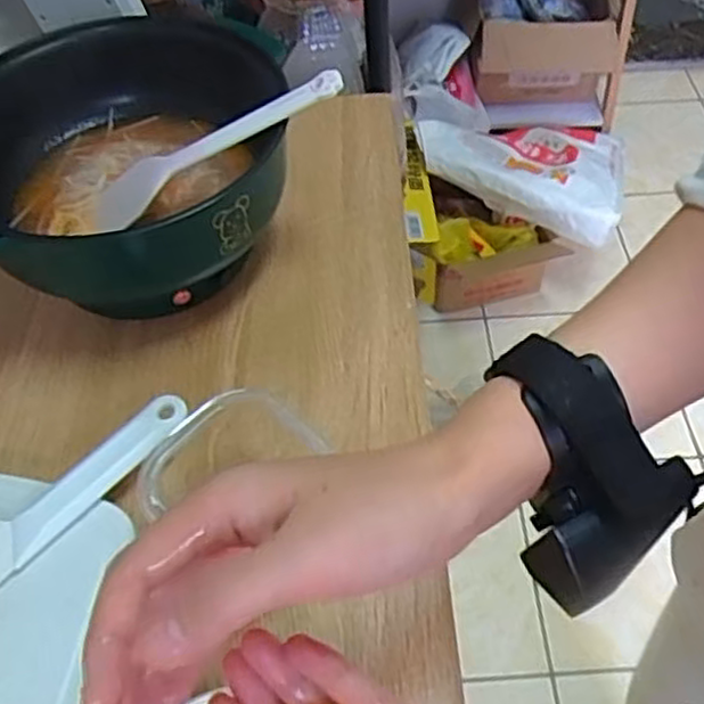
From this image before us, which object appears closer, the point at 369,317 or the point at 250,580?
the point at 250,580

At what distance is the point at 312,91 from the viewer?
0.48 m

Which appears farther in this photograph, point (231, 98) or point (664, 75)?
point (664, 75)

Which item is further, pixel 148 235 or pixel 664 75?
pixel 664 75

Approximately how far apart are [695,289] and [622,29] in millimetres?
1374

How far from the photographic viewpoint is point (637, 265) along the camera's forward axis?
1.095ft

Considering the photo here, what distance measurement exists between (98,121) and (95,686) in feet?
1.48

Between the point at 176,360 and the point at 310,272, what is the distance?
0.373ft

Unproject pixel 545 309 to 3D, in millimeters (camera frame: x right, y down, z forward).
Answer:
(352, -80, 1452)

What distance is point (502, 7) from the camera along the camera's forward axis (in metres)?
1.55

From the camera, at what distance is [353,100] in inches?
26.98

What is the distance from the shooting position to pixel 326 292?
56.9cm

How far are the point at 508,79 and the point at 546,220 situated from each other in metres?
0.38

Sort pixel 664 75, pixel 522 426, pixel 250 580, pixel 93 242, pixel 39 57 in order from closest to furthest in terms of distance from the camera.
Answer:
pixel 250 580 → pixel 522 426 → pixel 93 242 → pixel 39 57 → pixel 664 75

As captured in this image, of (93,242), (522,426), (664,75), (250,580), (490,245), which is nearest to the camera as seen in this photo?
(250,580)

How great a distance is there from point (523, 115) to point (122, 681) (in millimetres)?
1529

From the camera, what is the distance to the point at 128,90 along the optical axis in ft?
1.92

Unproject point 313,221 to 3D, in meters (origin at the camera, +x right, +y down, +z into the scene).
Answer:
(-0.029, -0.100, 0.608)

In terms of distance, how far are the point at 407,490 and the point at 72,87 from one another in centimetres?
43.8

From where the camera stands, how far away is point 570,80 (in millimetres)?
1560

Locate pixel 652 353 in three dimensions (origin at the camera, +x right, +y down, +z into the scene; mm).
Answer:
(117, 0, 311)

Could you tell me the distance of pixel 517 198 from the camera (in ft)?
4.24

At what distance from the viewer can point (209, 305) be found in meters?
0.56
